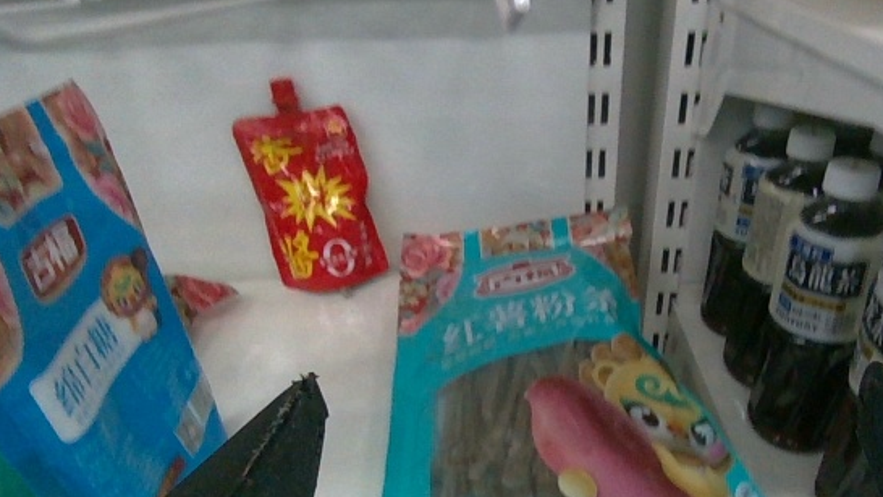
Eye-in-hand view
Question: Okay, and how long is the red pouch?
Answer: 17.5 centimetres

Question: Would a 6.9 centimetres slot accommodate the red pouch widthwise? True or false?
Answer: false

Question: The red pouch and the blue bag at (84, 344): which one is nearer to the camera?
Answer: the blue bag

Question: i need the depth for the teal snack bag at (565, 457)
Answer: 33.7 centimetres

